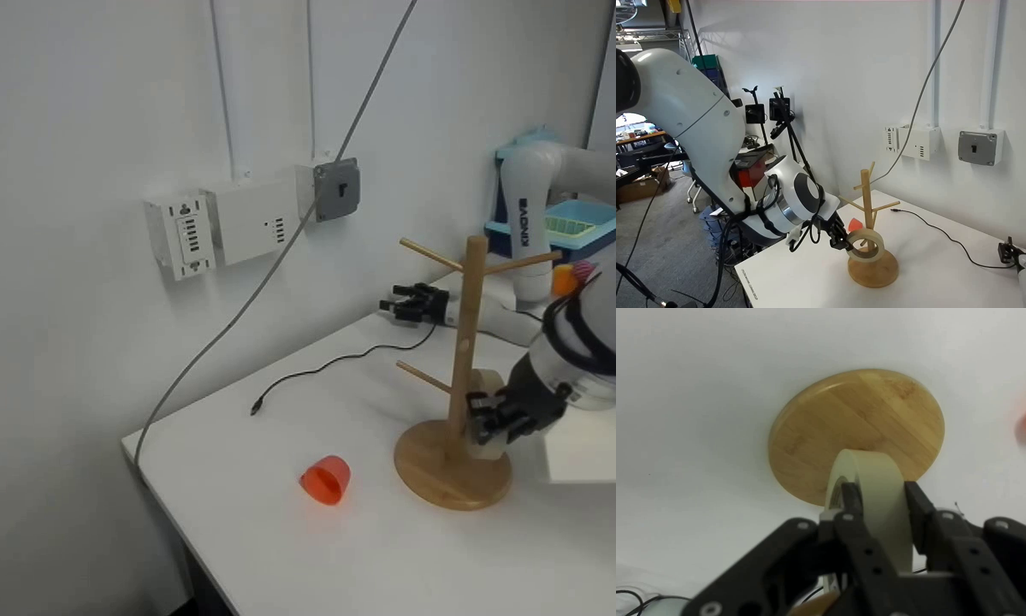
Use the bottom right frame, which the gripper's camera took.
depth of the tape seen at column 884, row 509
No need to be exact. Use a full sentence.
From the viewpoint of this photo, the tape seen at column 884, row 509 is 16 cm away.

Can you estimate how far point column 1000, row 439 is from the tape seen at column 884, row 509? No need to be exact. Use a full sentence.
The Euclidean distance from the tape seen at column 884, row 509 to point column 1000, row 439 measures 23 cm.

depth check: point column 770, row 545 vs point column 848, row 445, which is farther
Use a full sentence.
Seen from the camera, of point column 770, row 545 and point column 848, row 445 the further one is point column 848, row 445.

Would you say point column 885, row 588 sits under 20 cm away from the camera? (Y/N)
Y

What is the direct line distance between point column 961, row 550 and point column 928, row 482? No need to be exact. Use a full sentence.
Point column 961, row 550 and point column 928, row 482 are 27 cm apart.

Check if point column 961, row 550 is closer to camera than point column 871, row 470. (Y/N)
Y

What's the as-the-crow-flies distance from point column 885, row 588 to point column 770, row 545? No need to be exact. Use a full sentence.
The 3D distance between point column 885, row 588 and point column 770, row 545 comes to 4 cm.

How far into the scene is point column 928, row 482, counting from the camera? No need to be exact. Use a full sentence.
The z-distance from the camera to point column 928, row 482 is 36 cm.

